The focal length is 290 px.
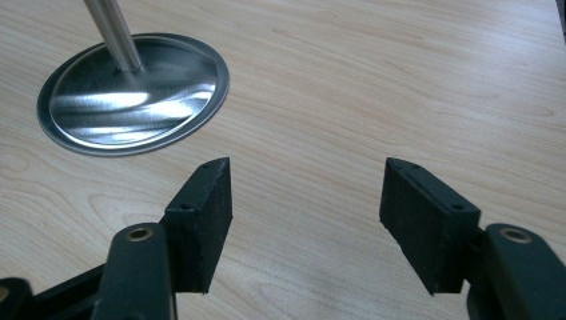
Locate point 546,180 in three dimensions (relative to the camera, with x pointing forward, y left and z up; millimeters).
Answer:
(196, -181, -14)

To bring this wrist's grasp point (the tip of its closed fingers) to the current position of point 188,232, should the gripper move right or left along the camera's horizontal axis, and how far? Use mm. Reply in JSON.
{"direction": "left", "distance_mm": 31}

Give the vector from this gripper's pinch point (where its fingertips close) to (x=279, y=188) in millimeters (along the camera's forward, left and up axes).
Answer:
(74, 10, -10)

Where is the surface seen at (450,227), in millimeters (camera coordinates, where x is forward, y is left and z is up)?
(70, -41, -16)

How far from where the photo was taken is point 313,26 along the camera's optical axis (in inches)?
11.74

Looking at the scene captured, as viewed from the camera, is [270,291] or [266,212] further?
[266,212]

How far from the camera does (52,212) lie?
0.17 meters

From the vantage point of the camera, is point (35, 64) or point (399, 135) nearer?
point (399, 135)

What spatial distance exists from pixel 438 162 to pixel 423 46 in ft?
0.47

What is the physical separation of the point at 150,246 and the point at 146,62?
217 millimetres

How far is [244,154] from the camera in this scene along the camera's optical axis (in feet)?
0.66

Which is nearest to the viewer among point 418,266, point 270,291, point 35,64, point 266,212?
point 418,266

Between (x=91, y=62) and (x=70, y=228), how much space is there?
0.468 feet

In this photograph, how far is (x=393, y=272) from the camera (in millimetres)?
158

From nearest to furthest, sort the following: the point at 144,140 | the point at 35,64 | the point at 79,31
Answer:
1. the point at 144,140
2. the point at 35,64
3. the point at 79,31

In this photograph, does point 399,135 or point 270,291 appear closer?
point 270,291

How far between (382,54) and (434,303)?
217 mm

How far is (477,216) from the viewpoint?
2.74 inches

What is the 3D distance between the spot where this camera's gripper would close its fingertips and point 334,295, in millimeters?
75

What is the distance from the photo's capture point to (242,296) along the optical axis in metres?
0.15

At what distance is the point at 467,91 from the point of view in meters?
0.25

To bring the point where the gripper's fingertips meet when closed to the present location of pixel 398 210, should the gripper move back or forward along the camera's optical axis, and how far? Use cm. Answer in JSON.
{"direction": "back", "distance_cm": 2.0}

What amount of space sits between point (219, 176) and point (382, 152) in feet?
0.49

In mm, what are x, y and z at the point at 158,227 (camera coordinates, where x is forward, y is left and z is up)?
(68, 29, -16)

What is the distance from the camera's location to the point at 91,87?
0.723 feet

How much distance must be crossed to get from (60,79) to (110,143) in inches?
3.34

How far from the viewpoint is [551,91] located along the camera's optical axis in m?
0.25
